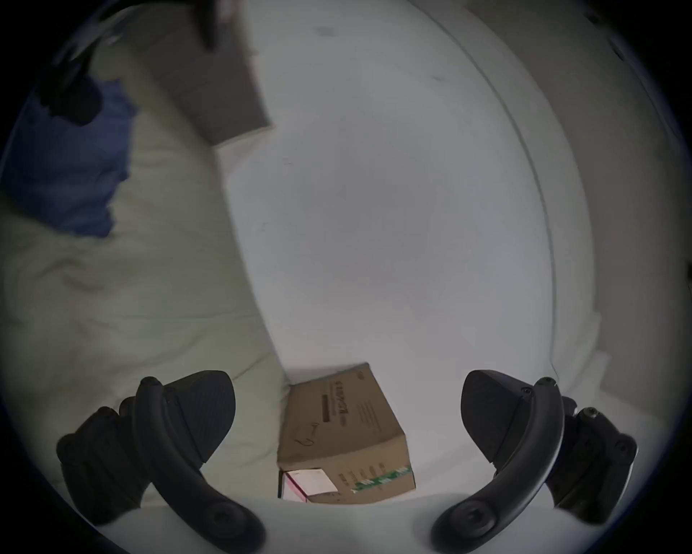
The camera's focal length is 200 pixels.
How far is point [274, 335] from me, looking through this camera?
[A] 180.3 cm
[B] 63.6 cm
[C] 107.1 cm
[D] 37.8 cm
C
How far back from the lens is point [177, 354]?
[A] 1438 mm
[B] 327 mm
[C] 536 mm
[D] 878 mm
B
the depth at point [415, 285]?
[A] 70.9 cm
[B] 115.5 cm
B
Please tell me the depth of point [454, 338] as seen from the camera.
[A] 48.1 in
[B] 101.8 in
A
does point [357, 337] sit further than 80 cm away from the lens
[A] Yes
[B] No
A
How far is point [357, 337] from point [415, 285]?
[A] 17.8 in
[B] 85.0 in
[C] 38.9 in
A
